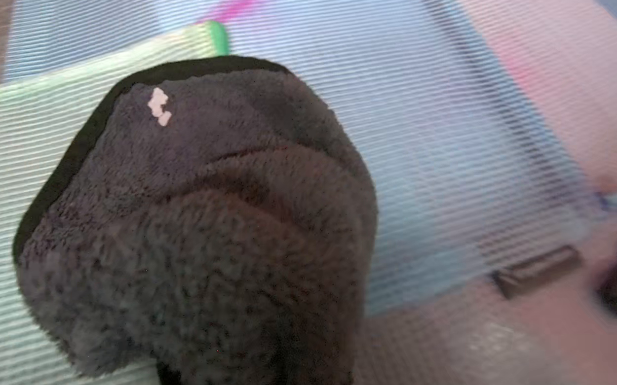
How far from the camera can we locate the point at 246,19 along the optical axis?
0.519 feet

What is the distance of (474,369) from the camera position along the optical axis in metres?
0.12

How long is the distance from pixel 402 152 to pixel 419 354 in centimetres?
6.9

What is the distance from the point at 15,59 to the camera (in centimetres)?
14.6

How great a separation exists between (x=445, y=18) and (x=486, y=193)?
9.0cm

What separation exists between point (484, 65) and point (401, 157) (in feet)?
0.22

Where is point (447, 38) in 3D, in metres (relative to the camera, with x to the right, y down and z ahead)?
(0.069, -0.072, 0.164)

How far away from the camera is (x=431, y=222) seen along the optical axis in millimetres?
133

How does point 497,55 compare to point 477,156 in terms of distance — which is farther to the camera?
point 497,55

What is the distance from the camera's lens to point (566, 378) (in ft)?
0.39

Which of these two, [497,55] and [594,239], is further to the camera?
[497,55]

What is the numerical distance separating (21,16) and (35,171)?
0.307ft

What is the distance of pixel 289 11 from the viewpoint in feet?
0.53

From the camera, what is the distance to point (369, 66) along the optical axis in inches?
6.05

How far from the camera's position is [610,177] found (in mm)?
146

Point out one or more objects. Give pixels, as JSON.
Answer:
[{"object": "dark cloth", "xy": [208, 219]}]

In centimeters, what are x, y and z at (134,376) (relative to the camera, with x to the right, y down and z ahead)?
(-5.5, 5.4, 10.8)
